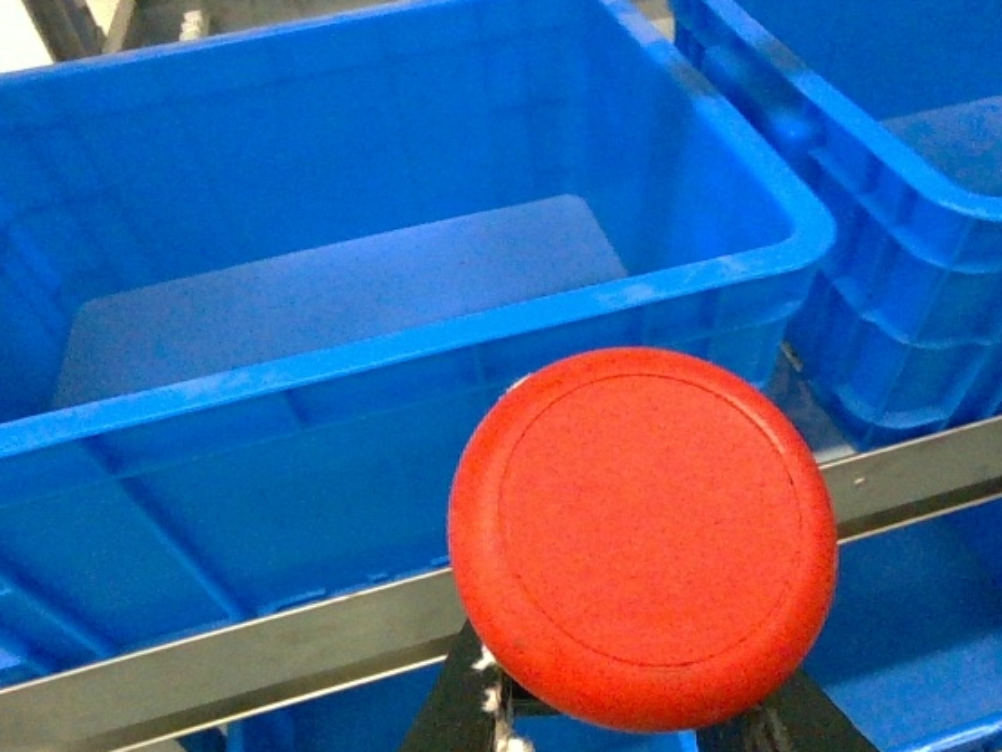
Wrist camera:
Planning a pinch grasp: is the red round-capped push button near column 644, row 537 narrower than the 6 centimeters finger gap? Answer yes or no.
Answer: Yes.
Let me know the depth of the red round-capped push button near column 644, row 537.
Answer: 6.4 centimeters.
